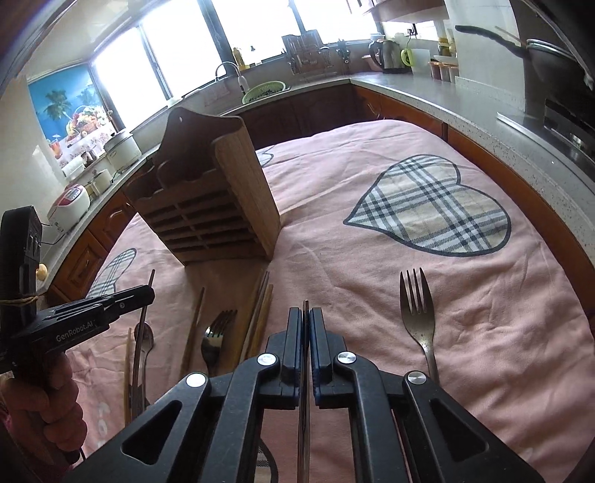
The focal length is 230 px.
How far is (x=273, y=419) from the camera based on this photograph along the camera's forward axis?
13.7 cm

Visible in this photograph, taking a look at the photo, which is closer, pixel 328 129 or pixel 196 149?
pixel 196 149

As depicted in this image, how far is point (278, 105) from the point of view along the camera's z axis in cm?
110.9

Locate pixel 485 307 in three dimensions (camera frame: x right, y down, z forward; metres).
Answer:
(0.150, 0.043, 0.140)

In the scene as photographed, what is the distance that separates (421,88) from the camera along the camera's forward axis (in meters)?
0.509

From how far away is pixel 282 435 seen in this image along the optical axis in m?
0.127

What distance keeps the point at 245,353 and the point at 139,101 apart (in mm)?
2592

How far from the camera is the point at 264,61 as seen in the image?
1293 millimetres

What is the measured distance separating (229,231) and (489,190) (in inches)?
12.89

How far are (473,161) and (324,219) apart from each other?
0.318m

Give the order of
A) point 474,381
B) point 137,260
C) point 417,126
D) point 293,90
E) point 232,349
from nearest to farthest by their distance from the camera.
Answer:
1. point 474,381
2. point 232,349
3. point 137,260
4. point 417,126
5. point 293,90

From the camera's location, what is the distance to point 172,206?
8.35 inches

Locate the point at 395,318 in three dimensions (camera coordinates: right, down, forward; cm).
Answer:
(7.4, 5.1, 16.6)

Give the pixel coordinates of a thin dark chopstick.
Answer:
(306,307)

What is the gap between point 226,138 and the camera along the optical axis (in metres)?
0.175

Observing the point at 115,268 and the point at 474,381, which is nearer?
the point at 474,381

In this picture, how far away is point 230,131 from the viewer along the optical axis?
20.3 cm

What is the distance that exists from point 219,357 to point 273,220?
16.2 centimetres

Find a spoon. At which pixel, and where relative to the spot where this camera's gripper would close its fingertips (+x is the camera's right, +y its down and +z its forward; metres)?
(146,339), offset (-0.187, 0.065, 0.085)
